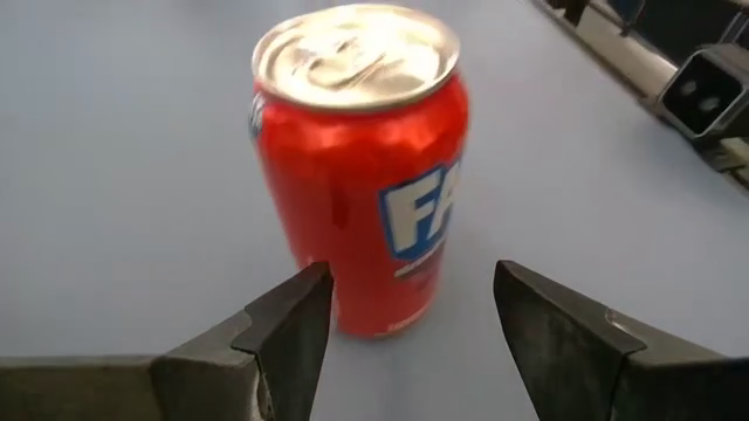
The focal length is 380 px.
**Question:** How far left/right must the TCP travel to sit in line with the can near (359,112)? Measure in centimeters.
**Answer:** Left: 1.4cm.

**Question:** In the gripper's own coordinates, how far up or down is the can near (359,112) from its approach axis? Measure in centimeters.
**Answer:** Up: 4.7cm.

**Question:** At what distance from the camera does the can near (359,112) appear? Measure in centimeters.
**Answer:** 8.8cm.

